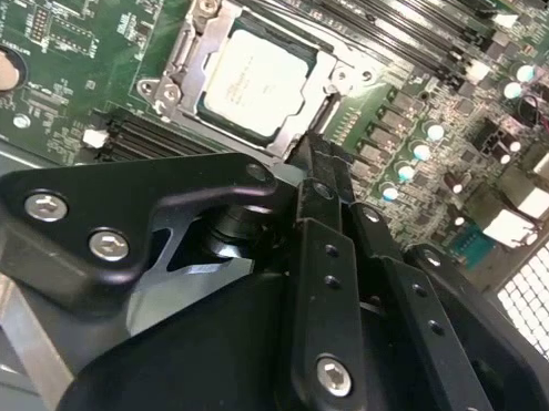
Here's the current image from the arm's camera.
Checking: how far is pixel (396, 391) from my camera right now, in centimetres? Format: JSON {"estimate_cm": 7.4}
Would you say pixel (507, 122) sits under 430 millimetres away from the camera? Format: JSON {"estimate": true}
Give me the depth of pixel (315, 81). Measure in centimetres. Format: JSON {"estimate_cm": 20.8}
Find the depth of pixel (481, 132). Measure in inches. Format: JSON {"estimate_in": 8.9}
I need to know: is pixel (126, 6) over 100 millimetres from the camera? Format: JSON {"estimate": true}
